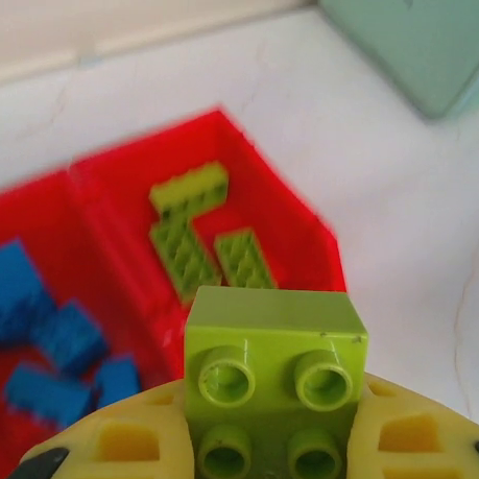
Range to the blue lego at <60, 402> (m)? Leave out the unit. 0.241
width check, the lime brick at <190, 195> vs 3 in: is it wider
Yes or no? No.
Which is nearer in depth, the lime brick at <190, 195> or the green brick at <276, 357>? green brick
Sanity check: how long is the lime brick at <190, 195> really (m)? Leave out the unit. 0.064
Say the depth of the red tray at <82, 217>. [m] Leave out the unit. 0.257
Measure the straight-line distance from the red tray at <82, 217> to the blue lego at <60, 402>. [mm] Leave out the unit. 112
